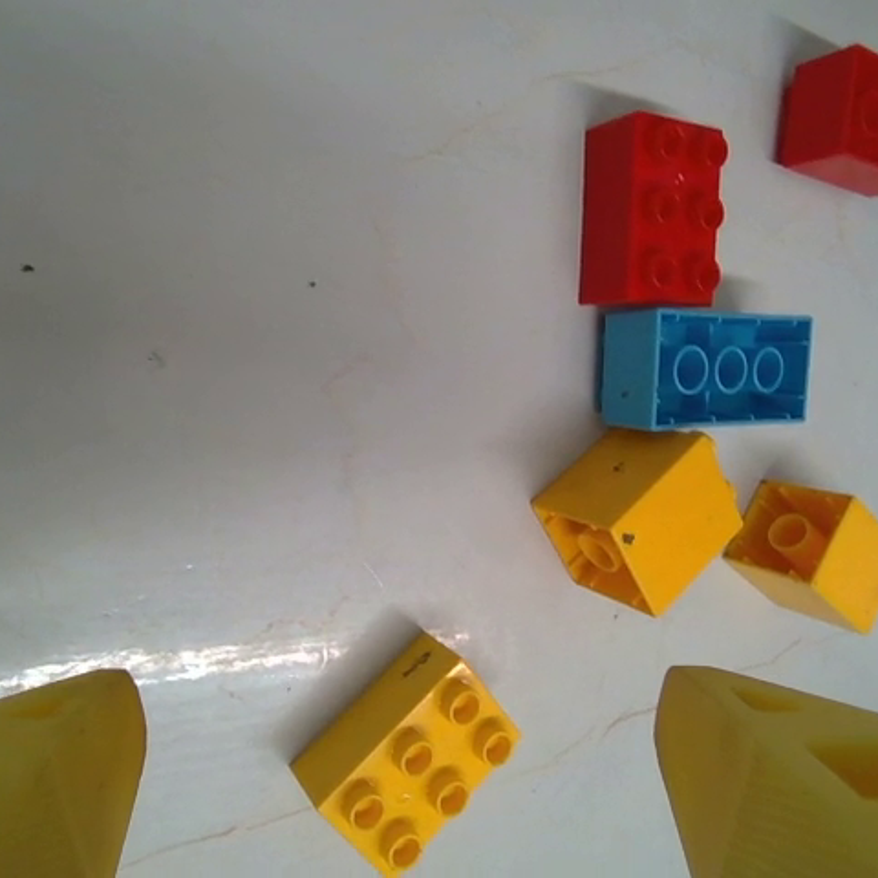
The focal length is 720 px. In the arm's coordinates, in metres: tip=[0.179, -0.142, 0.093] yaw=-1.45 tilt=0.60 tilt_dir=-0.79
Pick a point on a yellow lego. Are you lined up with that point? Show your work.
Yellow lego: pixel (399, 763)
Where the gripper would land if lowered straight down: (230, 562)
Error right in the picture ≈ 0.032 m
Error up in the picture ≈ -0.046 m
Picture right, in the arm's axes = (cos(yaw), sin(yaw)) = (cos(-1.45), sin(-1.45)) = (0.121, -0.993)
Picture up, in the arm's axes = (-sin(yaw), cos(yaw)) = (0.993, 0.121)
Move = error right * picture right + error up * picture up = 0.032 * (0.121, -0.993) + (-0.046) * (0.993, 0.121) = (-0.042, -0.037) m
Target = tip + move = (0.179, -0.142) + (-0.042, -0.037) = (0.137, -0.179) m
Length of the move = sqrt((-0.042)^2 + (-0.037)^2) = 0.056 m
Lined up (within 0.02 m)? 0.056 >= 0.02, so no
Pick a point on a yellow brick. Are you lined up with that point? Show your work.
Yellow brick: pixel (811, 547)
Where the gripper would land if lowered straight down: (230, 562)
Error right in the picture ≈ 0.176 m
Error up in the picture ≈ -0.013 m (measured in the arm's xy plane; from this camera angle, the point appears above the landing spot)
Picture right, in the arm's axes = (cos(yaw), sin(yaw)) = (cos(-1.45), sin(-1.45)) = (0.121, -0.993)
Picture up, in the arm's axes = (-sin(yaw), cos(yaw)) = (0.993, 0.121)
Move = error right * picture right + error up * picture up = 0.176 * (0.121, -0.993) + (-0.013) * (0.993, 0.121) = (0.008, -0.176) m
Target = tip + move = (0.179, -0.142) + (0.008, -0.176) = (0.187, -0.318) m
Length of the move = sqrt(0.008^2 + (-0.176)^2) = 0.176 m
Lined up (within 0.02 m)? 0.176 >= 0.02, so no
